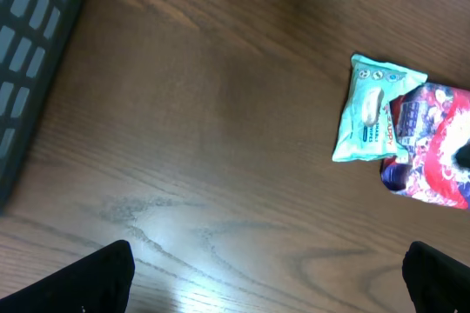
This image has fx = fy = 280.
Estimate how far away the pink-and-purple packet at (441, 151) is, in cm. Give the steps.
True size ≈ 13.0 cm
Opposite edges: (434, 202), (452, 88)
Size in pixels = √((452 − 434)² + (202 − 88)²) = 115 px
Depth = focal length × true size ÷ size in pixels = 280 × 13.0 ÷ 115 = 31.7 cm
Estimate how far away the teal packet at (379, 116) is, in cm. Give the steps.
True size ≈ 12.0 cm
Opposite edges: (371, 160), (390, 63)
Size in pixels = √((390 − 371)² + (160 − 63)²) = 99 px
Depth = focal length × true size ÷ size in pixels = 280 × 12.0 ÷ 99 = 33.9 cm
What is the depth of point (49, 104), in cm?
28.5
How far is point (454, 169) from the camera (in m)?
0.314
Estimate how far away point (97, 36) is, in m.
0.292
